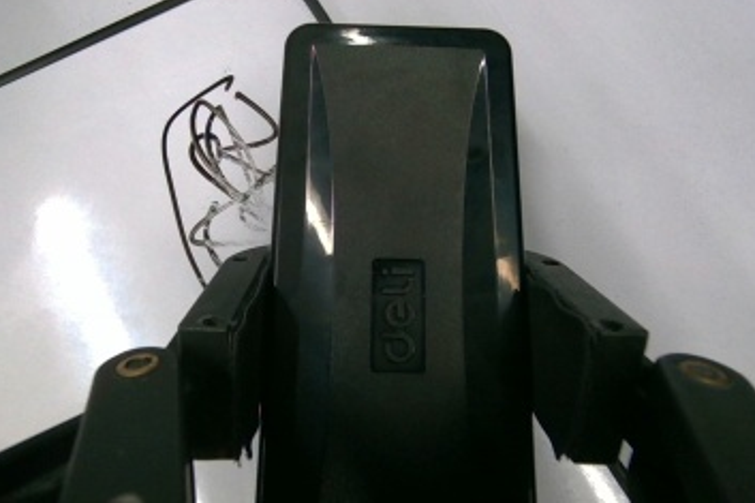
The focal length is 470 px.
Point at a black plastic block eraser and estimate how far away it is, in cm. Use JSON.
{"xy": [390, 279], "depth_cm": 7.7}
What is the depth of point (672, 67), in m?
0.138
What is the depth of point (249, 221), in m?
0.121
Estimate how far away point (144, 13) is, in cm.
13.7
